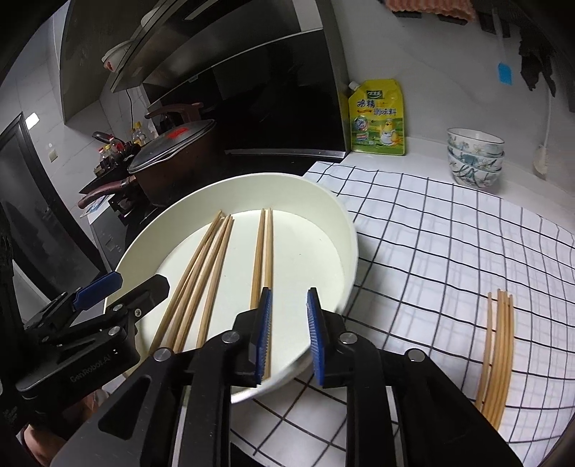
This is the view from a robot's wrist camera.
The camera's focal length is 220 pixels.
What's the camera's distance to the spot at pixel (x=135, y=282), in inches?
Approximately 9.7 in.
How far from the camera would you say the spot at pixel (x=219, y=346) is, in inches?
Approximately 2.8 in.
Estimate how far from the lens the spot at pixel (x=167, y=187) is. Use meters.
Approximately 0.321 m.
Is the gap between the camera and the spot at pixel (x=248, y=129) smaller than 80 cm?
Yes.
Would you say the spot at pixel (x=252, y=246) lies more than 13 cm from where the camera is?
Yes.
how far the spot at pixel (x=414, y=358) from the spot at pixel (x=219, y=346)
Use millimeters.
Approximately 72 mm.
